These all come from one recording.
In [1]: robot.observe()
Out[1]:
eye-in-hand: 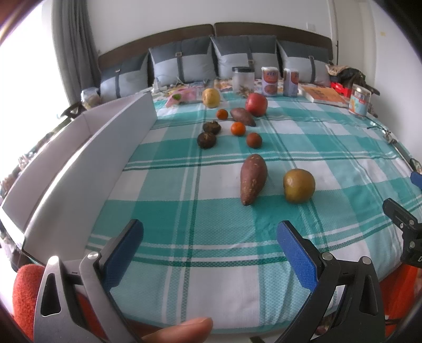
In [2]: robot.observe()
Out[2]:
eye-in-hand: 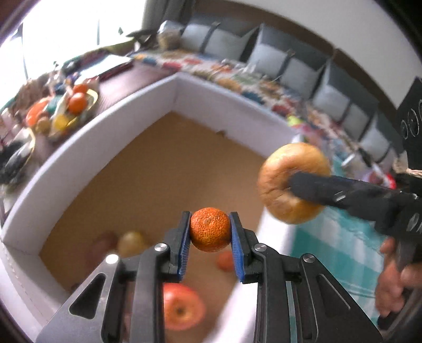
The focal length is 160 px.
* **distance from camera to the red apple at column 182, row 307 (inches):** 5
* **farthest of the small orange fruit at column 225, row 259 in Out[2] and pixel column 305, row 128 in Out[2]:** pixel column 305, row 128 in Out[2]
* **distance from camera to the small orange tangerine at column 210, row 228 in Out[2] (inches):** 4
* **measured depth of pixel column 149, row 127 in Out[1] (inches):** 17
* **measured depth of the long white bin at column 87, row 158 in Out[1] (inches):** 8
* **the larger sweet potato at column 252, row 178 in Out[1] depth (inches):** 8
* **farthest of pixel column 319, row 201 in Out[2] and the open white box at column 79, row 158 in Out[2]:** open white box at column 79, row 158 in Out[2]
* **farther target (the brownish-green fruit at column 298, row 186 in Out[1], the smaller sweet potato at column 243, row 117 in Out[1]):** smaller sweet potato
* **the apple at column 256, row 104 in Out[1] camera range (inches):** 15
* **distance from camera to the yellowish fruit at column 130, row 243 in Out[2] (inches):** 6
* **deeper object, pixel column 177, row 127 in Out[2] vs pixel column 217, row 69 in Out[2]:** pixel column 217, row 69 in Out[2]
